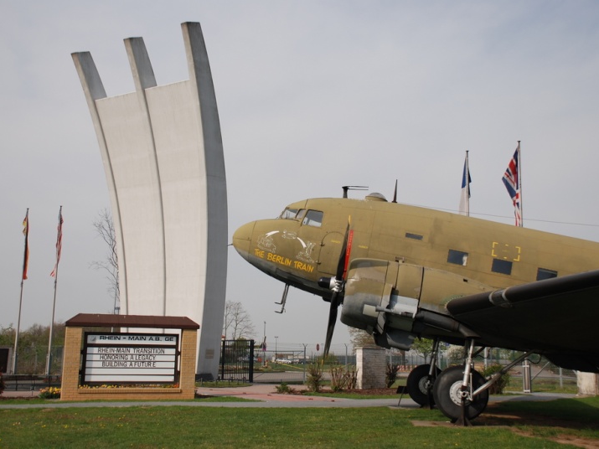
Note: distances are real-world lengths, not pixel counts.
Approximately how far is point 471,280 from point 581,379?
47.3 feet

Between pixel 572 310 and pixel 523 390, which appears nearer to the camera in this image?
pixel 572 310

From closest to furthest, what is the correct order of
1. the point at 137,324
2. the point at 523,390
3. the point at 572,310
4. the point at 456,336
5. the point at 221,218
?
the point at 572,310 → the point at 456,336 → the point at 137,324 → the point at 523,390 → the point at 221,218

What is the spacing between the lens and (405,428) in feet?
41.1

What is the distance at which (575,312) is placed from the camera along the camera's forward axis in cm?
1141

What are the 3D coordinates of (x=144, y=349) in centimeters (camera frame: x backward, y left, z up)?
(-2108, 564, -456)

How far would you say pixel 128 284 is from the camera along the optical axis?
122 feet

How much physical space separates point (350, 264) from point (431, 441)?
4954 millimetres

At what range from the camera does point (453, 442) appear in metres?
10.8

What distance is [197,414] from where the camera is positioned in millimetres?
14908

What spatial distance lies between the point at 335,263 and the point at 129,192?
81.7ft

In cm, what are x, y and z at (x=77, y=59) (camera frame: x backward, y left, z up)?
(-3754, 1439, 1072)

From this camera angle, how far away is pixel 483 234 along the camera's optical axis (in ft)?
48.7

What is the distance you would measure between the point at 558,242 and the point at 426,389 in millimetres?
5541

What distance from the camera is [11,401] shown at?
63.3 feet

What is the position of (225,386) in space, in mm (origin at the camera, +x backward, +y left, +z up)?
(-30206, 3845, -8453)

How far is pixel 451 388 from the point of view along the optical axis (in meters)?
13.3

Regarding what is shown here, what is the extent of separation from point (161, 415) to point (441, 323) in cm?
739

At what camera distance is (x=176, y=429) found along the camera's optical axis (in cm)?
1226

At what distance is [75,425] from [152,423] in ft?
5.49

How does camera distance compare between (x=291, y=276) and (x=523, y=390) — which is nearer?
(x=291, y=276)

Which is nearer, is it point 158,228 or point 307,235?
point 307,235

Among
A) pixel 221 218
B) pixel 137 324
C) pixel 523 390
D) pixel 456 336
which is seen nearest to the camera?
pixel 456 336
